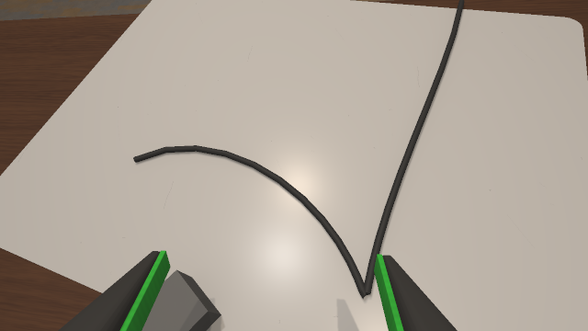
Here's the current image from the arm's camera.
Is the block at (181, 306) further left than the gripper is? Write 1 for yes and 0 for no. 1
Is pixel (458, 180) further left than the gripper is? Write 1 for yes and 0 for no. 0
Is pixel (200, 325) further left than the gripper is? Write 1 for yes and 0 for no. 1
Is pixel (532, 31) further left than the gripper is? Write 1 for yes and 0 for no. 0
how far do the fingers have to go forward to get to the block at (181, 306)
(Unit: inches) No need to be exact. 2
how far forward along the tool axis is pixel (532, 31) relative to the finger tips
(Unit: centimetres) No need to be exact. 28
